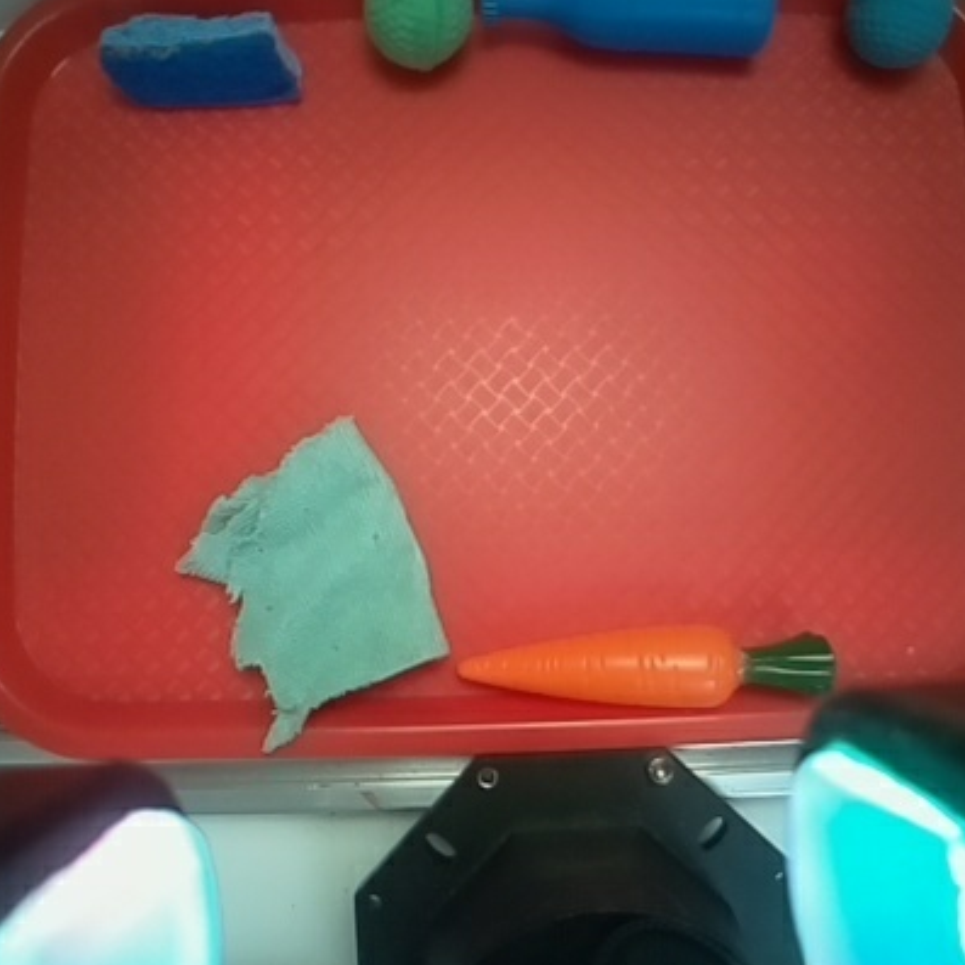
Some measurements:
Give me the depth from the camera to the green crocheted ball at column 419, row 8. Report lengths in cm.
27.9 centimetres

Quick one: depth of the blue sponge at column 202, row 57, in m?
0.290 metres

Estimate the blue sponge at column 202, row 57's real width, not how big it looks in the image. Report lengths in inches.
1.3 inches

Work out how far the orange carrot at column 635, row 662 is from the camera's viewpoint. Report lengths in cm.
27.8 centimetres

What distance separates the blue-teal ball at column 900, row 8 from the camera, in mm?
281 millimetres

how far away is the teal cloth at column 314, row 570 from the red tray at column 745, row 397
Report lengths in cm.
17.2 centimetres

